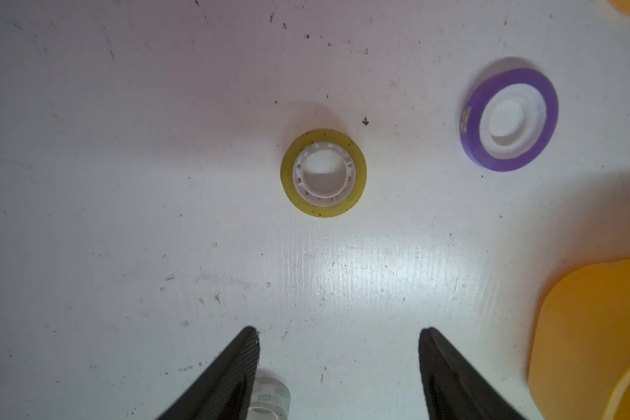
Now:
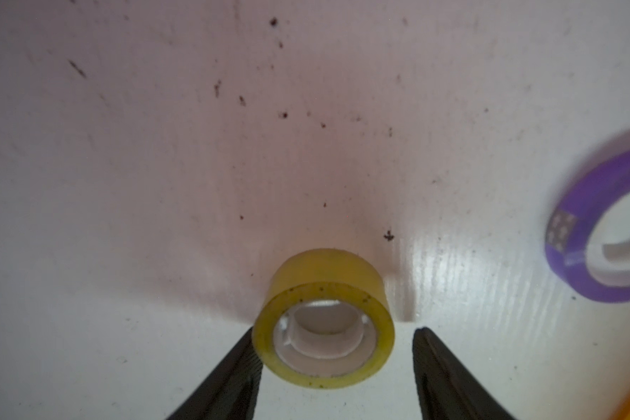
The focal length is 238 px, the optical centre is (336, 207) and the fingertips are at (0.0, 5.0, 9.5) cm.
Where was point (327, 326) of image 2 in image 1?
[323, 189]
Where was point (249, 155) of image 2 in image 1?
[285, 60]
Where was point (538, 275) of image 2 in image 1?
[458, 157]
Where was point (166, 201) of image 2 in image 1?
[231, 87]
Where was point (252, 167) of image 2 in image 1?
[286, 68]
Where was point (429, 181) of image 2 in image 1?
[389, 85]
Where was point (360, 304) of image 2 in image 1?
[346, 146]
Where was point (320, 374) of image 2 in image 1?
[319, 205]
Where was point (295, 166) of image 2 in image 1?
[311, 69]
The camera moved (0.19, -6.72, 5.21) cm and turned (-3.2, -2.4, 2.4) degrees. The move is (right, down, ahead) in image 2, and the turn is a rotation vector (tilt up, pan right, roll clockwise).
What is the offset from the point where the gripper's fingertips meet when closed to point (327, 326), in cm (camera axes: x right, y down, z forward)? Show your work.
Same point in image 1: (323, 189)
Lens distortion: small
Without the rotation = (323, 189) rotated by (3.2, 2.4, -2.4) degrees = (332, 176)
Parallax in y = 176 - 326 = -150 px
Pixels from centre = 176 - 207 = -31 px
Depth = (focal length · move down - pixels from centre · move ahead) / parallax = (238 · (-6.72) - (-31) · 5.21) / (-150) = (-1599.36 - (-161.51)) / (-150) = -1437.85 / (-150) = 9.6 cm
Right of the camera ≈ -0.4 cm
Down from the camera ≈ 4.5 cm
Offset = (right, down, depth) - fingertips = (-0.4, 4.5, 9.6) - (0.0, 5.0, 9.5) = (-0.4, -0.5, 0.1) cm
Between the fingers? yes
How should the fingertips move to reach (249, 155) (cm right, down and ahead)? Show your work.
Same point in image 1: (285, 60)
Lens distortion: small, but non-square pixels can throw off triangulation
Depth by eye ≈ 7.7 cm
Right of the camera = (x - centre x) · depth / focal length = (249 - 336) · 7.7 / 238 = -2.8 cm
Down from the camera = (y - centre y) · depth / focal length = (155 - 207) · 7.7 / 238 = -1.7 cm
Offset = (right, down, depth) - fingertips = (-2.8, -1.7, 7.7) - (0.0, 5.0, 9.5) = (-2.8, -6.7, -1.8) cm
Between the fingers? no
